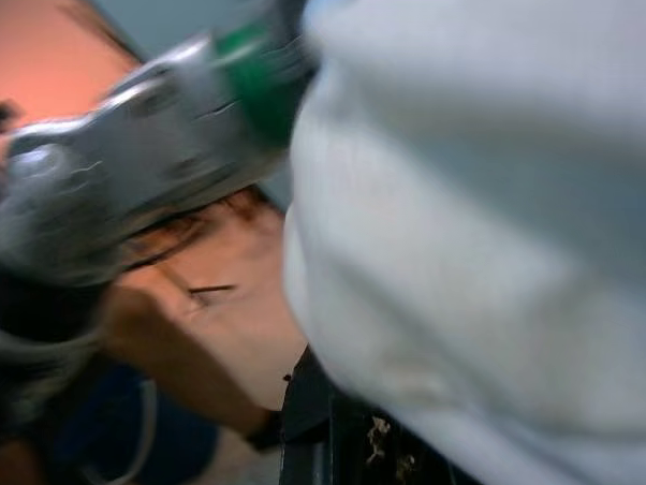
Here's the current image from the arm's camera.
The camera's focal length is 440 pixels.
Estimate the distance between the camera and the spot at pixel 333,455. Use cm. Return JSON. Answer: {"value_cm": 6.2}
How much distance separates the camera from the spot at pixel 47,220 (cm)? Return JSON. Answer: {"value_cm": 17.1}
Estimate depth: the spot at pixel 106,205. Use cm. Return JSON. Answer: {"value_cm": 16.9}
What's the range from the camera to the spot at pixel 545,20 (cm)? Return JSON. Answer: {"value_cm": 7.0}
